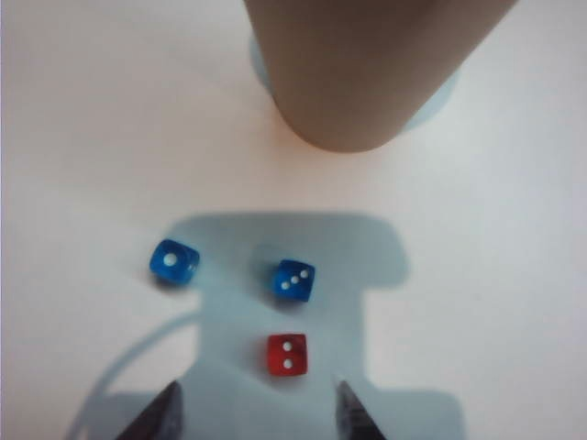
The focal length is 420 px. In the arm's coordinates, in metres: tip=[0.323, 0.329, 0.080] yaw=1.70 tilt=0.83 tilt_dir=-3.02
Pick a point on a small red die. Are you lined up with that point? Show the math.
Small red die: at (286, 348)
Going straight down, the gripper lands at: (268, 371)
Error right in the picture ≈ 0.006 m
Error up in the picture ≈ 0.006 m
Picture right, in the arm's axes = (cos(yaw), sin(yaw)) = (cos(1.70), sin(1.70)) = (-0.129, 0.992)
Picture up, in the arm's axes = (-sin(yaw), cos(yaw)) = (-0.992, -0.129)
Move = error right × picture right + error up × picture up = 0.006 × (-0.129, 0.992) + 0.006 × (-0.992, -0.129) = (-0.007, 0.005) m
Goal = tip + move = (0.323, 0.329) + (-0.007, 0.005) = (0.316, 0.334) m
Distance to move = √((-0.007)² + 0.005²) = 0.009 m
Lined up (within 0.02 m)? 0.009 < 0.02, so yes
